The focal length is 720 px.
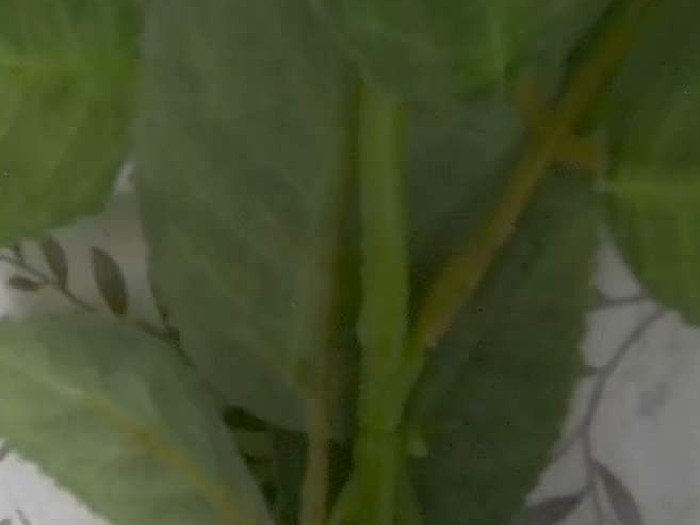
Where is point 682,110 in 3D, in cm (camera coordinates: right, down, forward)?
(3.0, -1.2, 6.6)

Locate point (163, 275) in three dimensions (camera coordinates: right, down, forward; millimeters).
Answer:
(-21, 2, 80)

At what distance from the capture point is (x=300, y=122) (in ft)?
0.241

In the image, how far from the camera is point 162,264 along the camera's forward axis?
3.13 inches

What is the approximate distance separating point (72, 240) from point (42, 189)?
0.040 ft

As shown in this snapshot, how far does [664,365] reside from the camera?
7.6 cm

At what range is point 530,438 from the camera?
7.9cm

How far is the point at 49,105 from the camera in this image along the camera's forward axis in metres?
0.076

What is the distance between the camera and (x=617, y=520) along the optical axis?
7.9 centimetres

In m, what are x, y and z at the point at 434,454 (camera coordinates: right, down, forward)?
(0.010, 0.021, 0.081)

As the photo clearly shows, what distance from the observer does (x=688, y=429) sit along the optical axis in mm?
77

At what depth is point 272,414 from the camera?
0.265 ft

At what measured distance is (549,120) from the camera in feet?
0.240
